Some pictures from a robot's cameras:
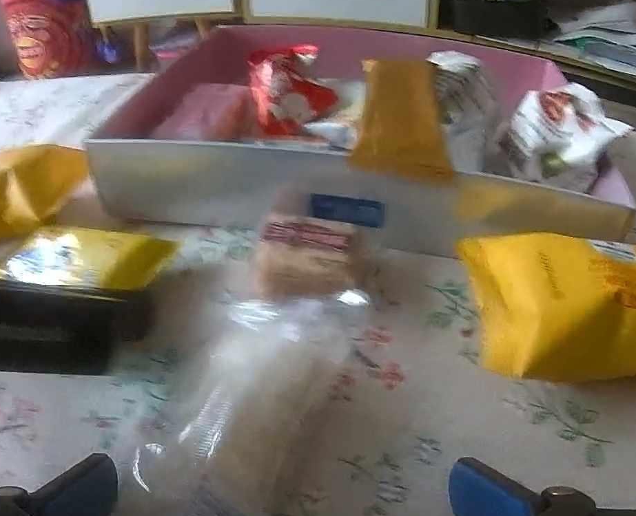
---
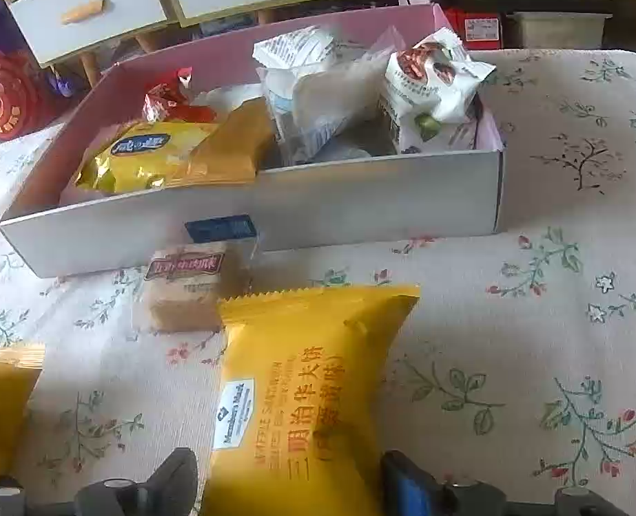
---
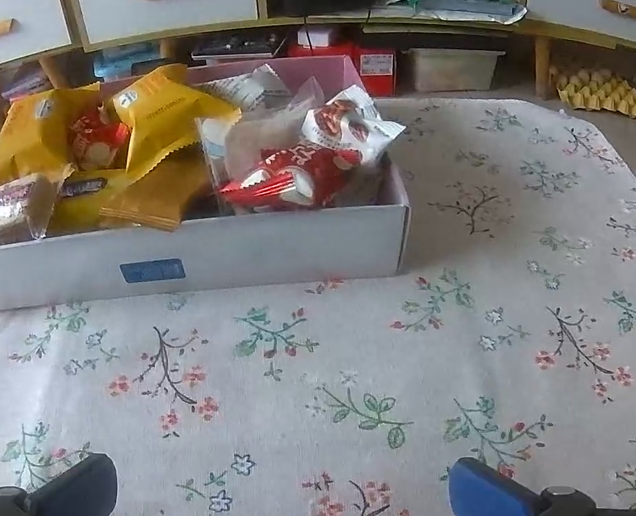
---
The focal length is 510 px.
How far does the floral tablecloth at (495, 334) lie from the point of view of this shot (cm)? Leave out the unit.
23.6
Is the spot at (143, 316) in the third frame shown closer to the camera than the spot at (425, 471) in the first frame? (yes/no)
No.
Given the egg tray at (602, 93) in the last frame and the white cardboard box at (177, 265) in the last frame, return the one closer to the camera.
white cardboard box
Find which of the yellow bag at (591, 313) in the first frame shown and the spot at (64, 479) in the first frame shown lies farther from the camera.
yellow bag at (591, 313) in the first frame shown
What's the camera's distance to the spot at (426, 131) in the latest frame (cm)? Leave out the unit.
37.3
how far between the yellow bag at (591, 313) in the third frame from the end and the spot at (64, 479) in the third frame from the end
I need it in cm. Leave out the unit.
16.1
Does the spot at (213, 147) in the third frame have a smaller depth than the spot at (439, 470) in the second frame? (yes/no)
No.
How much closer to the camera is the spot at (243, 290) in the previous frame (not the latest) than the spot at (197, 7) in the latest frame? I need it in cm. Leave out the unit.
70.7
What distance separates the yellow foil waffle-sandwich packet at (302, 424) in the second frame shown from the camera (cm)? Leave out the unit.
11.8
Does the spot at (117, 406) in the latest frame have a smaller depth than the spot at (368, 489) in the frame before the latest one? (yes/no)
No.
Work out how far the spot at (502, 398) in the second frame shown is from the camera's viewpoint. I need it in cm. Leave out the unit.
16.7
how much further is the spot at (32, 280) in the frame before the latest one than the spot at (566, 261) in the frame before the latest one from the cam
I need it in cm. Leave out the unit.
7.3
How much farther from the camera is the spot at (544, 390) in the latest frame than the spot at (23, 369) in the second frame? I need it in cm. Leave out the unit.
3.0
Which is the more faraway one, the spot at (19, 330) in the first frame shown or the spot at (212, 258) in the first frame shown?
spot at (212, 258) in the first frame shown
